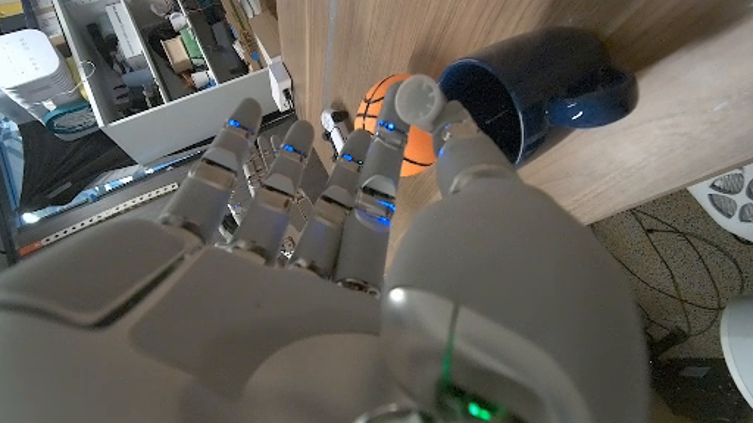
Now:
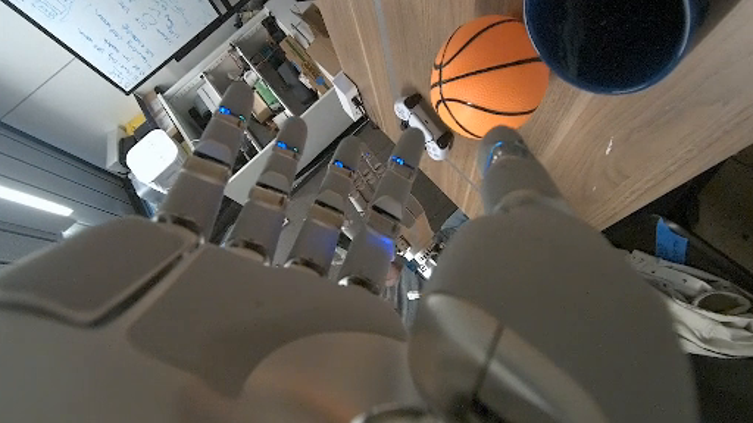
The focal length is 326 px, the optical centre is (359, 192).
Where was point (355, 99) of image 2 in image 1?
[286, 91]
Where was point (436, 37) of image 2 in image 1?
[373, 71]
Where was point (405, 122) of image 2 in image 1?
[328, 133]
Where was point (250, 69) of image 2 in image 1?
[180, 12]
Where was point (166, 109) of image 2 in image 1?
[57, 11]
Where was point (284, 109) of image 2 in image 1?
[207, 69]
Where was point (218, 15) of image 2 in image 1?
out of view
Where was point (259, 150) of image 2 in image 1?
[168, 100]
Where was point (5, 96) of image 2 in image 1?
out of view
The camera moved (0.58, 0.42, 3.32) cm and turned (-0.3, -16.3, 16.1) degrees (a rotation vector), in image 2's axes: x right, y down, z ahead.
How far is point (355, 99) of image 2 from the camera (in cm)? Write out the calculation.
Same point in image 1: (286, 91)
Lens distortion: small
With the camera's turn undone = (286, 91) rotated by (0.3, 16.3, -16.1) degrees = (354, 103)
Shift in y = 103 - 99 = 4 px, too small to triangulate
Estimated depth ≈ 99.7 cm
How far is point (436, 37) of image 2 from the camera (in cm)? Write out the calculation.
Same point in image 1: (373, 71)
Lens distortion: small, but non-square pixels can throw off triangulation
Estimated depth ≈ 47.8 cm
